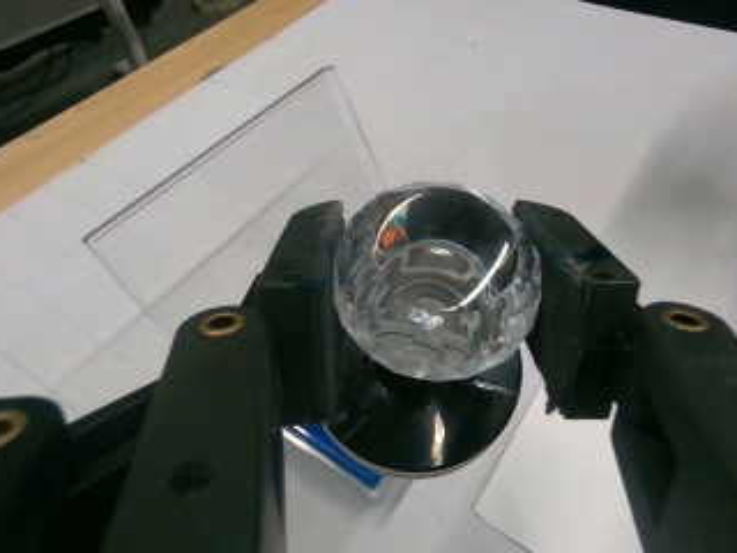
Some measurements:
depth check: pixel (722, 351) vs pixel (434, 28), which is farther pixel (434, 28)
depth check: pixel (130, 190) vs pixel (298, 342), which is farther pixel (130, 190)
depth check: pixel (466, 102) vs pixel (100, 436), which is farther pixel (466, 102)
For the log: distance between pixel (130, 190) and pixel (722, 351)? (in meters) Leave out the unit. 0.345
Would pixel (231, 411) be more than 0.08 m from the camera in this shot? No.
Length of the straight line joining pixel (434, 28) and pixel (298, 342)? (in meters) Leave out the unit. 0.439
